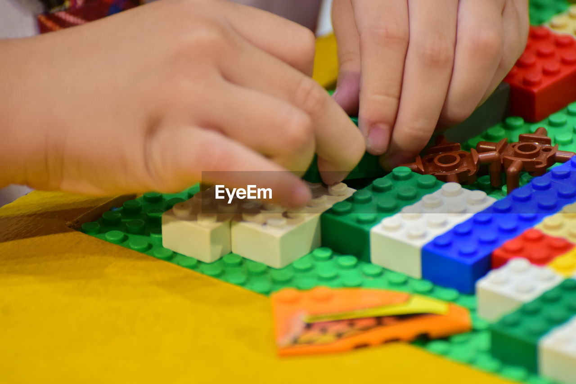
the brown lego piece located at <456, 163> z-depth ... 30 centimetres
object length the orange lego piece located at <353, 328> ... 4 centimetres
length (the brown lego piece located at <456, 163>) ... 3 centimetres
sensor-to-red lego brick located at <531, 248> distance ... 25 centimetres
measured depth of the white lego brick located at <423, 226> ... 26 centimetres
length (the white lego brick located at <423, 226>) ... 3 centimetres
